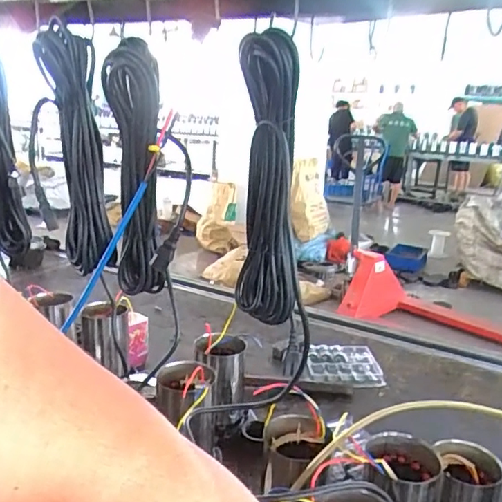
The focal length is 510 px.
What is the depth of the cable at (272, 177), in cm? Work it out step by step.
Opposite edges: (268, 29), (266, 324)
True span ≈ 34.9 cm
Span in the image = √((268 − 266)² + (324 − 29)²) = 295 px
Distance = focal length × true span / span in the image = 510 × 34.9 / 295 = 60.3 cm
